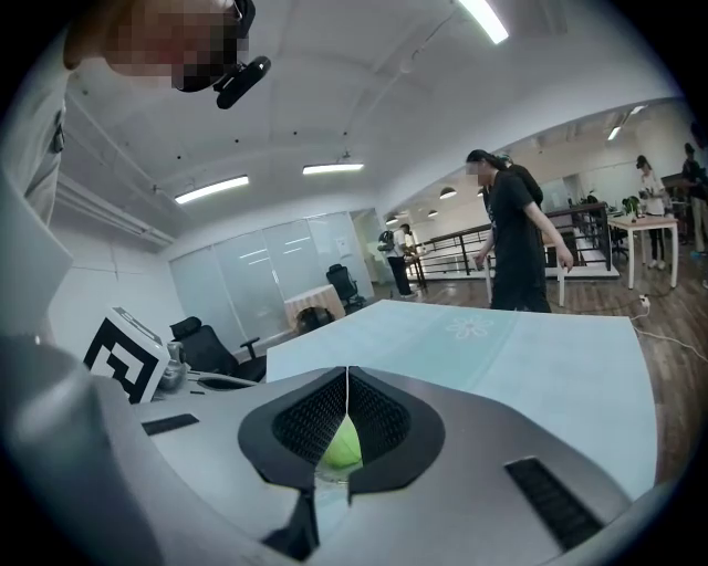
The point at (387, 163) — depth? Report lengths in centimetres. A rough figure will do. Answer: Approximately 356 cm.
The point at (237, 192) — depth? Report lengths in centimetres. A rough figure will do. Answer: Approximately 294 cm.
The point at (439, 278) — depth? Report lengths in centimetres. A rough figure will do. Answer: Approximately 374 cm.
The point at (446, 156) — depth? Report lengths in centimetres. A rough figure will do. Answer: Approximately 240 cm.
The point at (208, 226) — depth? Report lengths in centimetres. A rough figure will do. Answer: Approximately 273 cm.
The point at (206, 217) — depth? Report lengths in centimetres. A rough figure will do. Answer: Approximately 269 cm.
